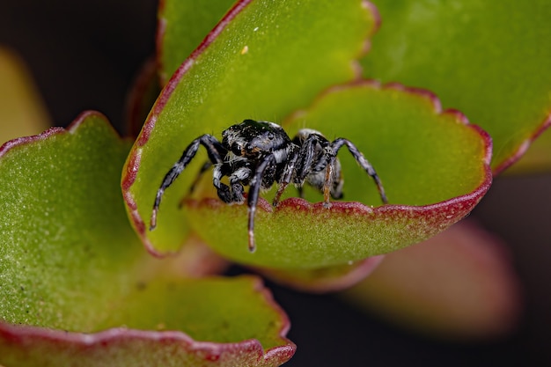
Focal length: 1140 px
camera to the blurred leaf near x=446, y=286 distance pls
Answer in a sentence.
It's about 6.8cm away.
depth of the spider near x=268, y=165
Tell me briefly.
Close to 5.3cm.
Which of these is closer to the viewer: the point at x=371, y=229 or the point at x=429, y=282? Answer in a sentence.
The point at x=371, y=229 is closest.
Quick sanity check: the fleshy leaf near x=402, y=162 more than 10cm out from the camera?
no
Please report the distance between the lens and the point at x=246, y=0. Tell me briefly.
Roughly 4.6cm from the viewpoint.
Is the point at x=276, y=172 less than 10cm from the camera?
yes
